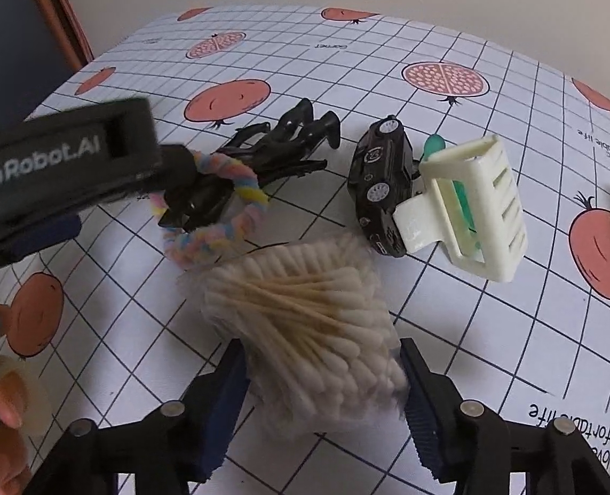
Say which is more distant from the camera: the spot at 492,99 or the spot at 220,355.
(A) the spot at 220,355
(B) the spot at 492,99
(B)

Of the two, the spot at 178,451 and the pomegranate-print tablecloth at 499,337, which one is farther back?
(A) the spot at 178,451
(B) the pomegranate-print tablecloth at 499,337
(B)

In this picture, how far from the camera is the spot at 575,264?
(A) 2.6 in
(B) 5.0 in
(B)

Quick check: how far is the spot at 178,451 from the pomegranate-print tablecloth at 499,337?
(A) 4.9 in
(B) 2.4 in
(A)

